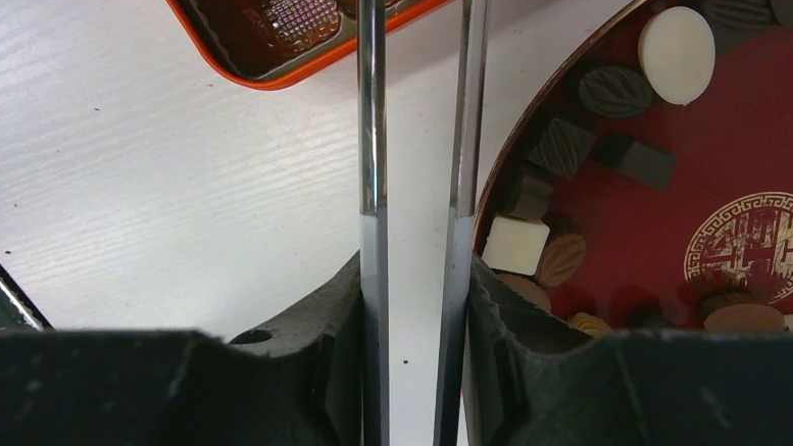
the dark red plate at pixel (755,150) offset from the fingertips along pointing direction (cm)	6.7
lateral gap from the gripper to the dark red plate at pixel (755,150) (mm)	159 right
